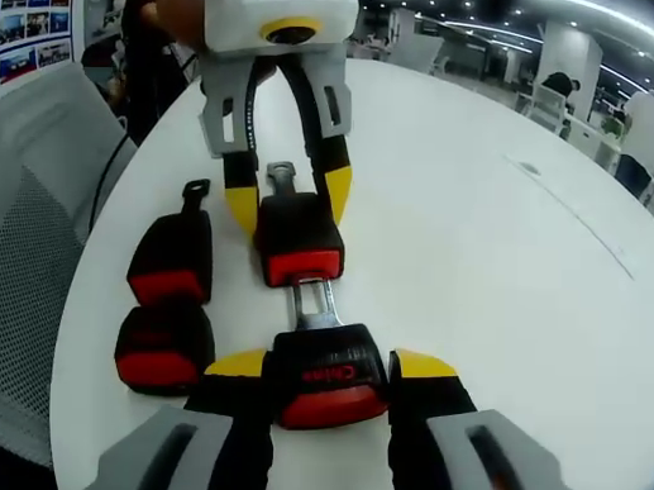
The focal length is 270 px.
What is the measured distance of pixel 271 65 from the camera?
0.151 meters

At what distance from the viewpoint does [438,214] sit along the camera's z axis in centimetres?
24.1

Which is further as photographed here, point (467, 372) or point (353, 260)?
point (353, 260)

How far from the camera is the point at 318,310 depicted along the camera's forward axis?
0.159 metres

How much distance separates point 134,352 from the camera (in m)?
0.098

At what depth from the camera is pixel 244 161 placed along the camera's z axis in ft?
0.508

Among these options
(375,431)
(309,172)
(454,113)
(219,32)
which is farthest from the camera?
(454,113)

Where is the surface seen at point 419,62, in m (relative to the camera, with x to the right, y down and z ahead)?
(0.507, -0.979, 1.143)

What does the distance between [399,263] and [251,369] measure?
14.0cm

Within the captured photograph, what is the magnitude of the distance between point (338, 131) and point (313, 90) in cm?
3.3

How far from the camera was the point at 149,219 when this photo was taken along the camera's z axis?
21.5 centimetres

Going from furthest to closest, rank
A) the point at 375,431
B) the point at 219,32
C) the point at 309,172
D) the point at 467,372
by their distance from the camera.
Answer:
the point at 309,172 > the point at 467,372 > the point at 375,431 > the point at 219,32

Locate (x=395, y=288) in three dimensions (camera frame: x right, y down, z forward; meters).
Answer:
(0.048, 0.030, 0.183)

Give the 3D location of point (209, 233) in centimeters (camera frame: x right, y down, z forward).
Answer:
(-7.9, -0.8, 16.9)

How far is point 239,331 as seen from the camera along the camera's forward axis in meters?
0.150

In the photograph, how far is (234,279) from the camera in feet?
0.585

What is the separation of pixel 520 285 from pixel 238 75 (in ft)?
0.863

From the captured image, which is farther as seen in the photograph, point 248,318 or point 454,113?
point 454,113

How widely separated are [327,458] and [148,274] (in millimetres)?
137

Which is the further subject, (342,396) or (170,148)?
(170,148)

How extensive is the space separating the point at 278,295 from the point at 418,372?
0.106m

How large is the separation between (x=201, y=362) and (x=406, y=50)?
1.664m

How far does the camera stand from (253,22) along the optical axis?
0.293 feet
